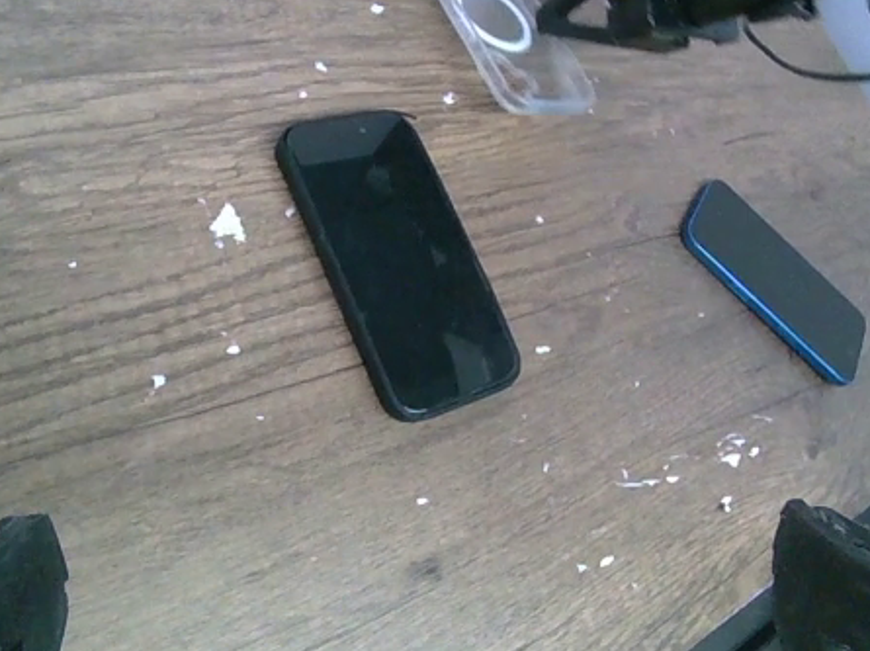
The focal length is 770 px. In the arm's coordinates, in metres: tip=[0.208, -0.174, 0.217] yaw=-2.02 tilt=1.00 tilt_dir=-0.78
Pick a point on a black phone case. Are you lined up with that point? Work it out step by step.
Black phone case: at (307, 208)
Where the gripper would land if it went straight down: (146, 639)
Gap right in the picture ≈ 0.044 m
Gap up in the picture ≈ 0.180 m
Picture right, in the arm's axes = (cos(yaw), sin(yaw)) = (cos(-2.02), sin(-2.02)) = (-0.434, -0.901)
Picture up, in the arm's axes = (-sin(yaw), cos(yaw)) = (0.901, -0.434)
Move = gap right · picture right + gap up · picture up = 0.044 · (-0.434, -0.901) + 0.180 · (0.901, -0.434) = (0.143, -0.118) m
Goal = tip + move = (0.208, -0.174) + (0.143, -0.118) = (0.351, -0.292) m
Distance to move = √(0.143² + (-0.118)²) = 0.185 m
Lined up (within 0.02 m)? 0.185 ≥ 0.02, so no
